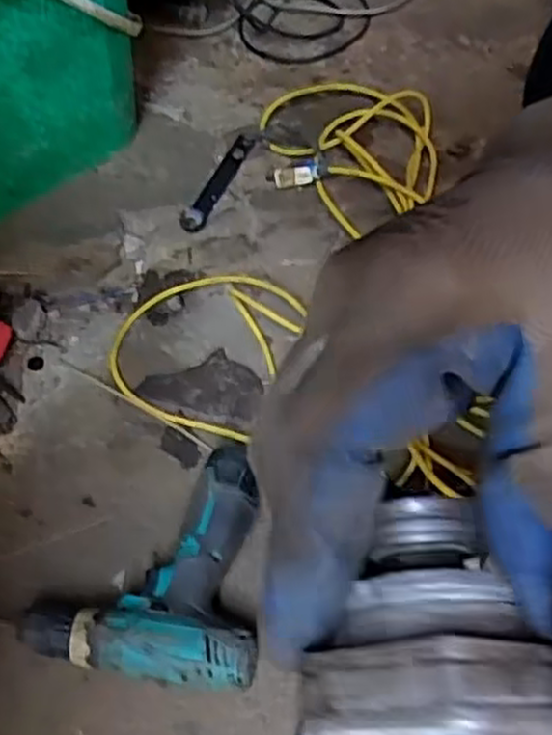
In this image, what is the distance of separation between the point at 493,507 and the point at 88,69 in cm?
63.5

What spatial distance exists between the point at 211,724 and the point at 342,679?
1.590 ft

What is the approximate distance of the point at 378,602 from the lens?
16.7cm

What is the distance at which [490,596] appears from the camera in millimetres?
164

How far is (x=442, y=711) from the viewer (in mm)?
143

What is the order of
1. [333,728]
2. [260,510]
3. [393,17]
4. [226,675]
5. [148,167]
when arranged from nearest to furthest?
1. [333,728]
2. [226,675]
3. [260,510]
4. [148,167]
5. [393,17]

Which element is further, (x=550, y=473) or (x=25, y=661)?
(x=25, y=661)

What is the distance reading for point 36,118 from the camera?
68.0 cm

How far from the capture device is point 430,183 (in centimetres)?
81.0

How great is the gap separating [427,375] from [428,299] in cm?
1.7

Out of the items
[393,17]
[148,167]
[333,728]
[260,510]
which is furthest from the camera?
[393,17]

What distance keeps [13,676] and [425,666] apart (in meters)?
0.545

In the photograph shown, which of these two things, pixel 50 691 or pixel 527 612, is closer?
pixel 527 612

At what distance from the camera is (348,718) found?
0.504ft

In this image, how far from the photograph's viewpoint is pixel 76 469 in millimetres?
695

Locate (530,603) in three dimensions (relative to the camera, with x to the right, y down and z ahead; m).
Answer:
(0.051, 0.048, 0.166)

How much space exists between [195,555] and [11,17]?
1.494 ft

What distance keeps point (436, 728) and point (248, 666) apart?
46.2 centimetres

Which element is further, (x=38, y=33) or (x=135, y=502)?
(x=135, y=502)

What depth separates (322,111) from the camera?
85.9cm

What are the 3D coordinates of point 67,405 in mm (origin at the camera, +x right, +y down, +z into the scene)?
(-205, 37, 726)

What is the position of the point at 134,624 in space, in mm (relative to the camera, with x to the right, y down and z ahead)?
(-110, 196, 581)

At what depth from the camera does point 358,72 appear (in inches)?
35.24
